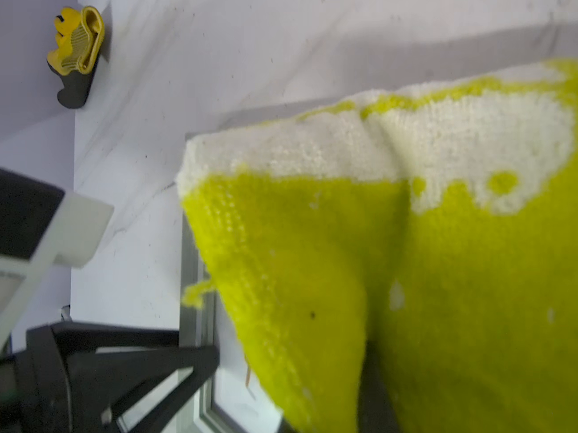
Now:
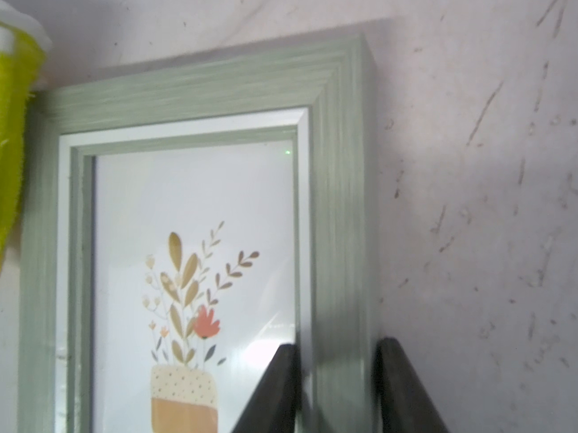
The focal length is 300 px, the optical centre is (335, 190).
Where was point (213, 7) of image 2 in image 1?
[289, 46]
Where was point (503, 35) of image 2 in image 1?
[500, 57]
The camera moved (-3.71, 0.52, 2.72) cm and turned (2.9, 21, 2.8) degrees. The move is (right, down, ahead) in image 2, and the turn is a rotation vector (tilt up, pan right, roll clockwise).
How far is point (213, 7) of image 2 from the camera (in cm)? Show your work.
Match in image 1: (289, 46)
Lens distortion: small, but non-square pixels can throw off triangulation
Depth by eye ≈ 11.8 cm
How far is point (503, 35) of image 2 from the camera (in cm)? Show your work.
Match in image 1: (500, 57)
Lens distortion: small, but non-square pixels can throw off triangulation
Depth by eye ≈ 9.1 cm
